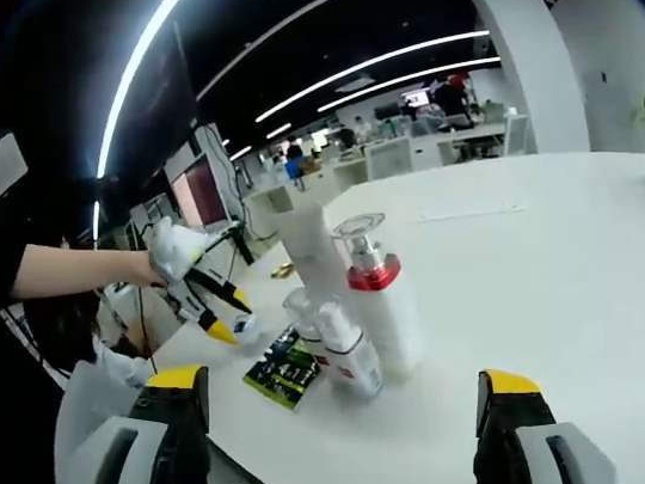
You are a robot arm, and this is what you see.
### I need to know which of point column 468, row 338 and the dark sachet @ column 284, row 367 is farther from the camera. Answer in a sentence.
Depth comparison of point column 468, row 338 and the dark sachet @ column 284, row 367: the farther is the dark sachet @ column 284, row 367.

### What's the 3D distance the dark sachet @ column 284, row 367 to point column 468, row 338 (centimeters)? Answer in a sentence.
The straight-line distance between the dark sachet @ column 284, row 367 and point column 468, row 338 is 23.3 centimeters.

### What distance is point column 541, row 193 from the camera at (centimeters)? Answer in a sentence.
Seen from the camera, point column 541, row 193 lies at a depth of 44.2 centimeters.

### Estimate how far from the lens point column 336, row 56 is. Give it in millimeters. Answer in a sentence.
From the lens, point column 336, row 56 is about 3481 millimeters away.

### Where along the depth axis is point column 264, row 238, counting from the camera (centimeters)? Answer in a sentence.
In camera coordinates, point column 264, row 238 has a depth of 365.3 centimeters.

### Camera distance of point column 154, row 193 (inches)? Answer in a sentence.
Point column 154, row 193 appears at a camera distance of 165.4 inches.

